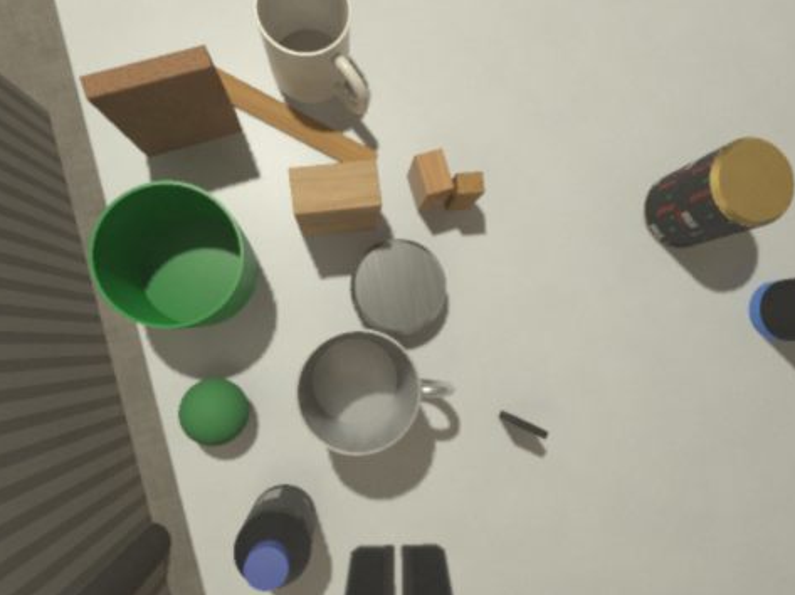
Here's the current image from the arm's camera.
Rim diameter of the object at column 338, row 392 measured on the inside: 0.09 m
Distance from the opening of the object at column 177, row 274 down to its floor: 0.09 m
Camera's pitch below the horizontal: 83 degrees
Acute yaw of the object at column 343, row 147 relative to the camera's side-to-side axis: 27 degrees
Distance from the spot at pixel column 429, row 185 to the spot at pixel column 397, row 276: 0.08 m
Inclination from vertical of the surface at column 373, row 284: 90 degrees
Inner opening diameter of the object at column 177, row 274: 0.10 m
